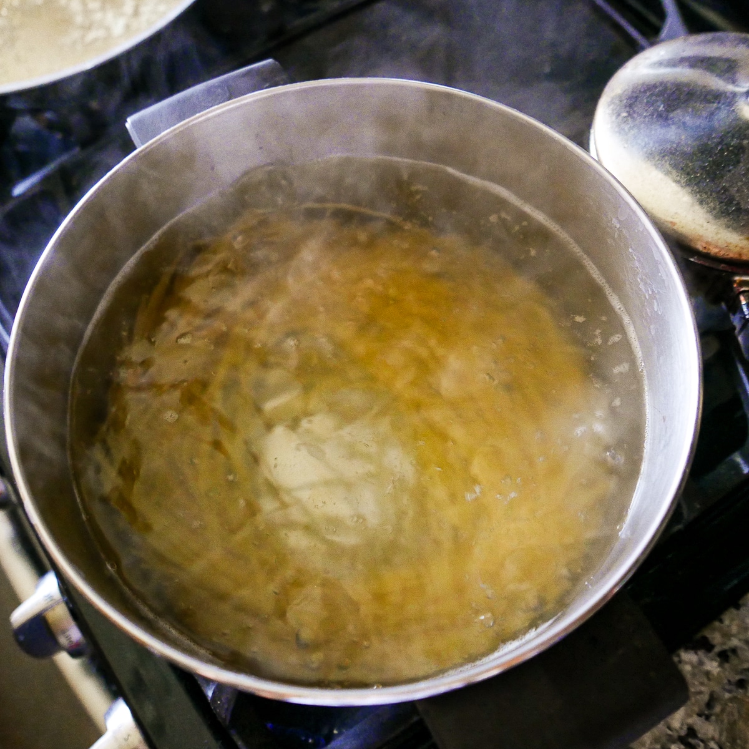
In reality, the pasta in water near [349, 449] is 24.2 cm wide.
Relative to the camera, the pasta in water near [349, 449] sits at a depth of 43.5 cm.
